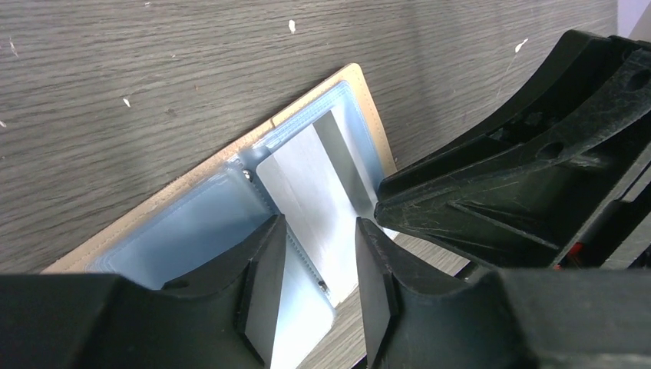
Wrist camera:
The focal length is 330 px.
Q: Depth reading at the spot at (570,53)?
A: Around 14.4 cm.
Q: What's the camera's distance to the spot at (505,144)?
A: Around 15.9 cm.
Q: From where this photo was taken, how far away is the spot at (69,24)?
A: Estimated at 10.7 cm.
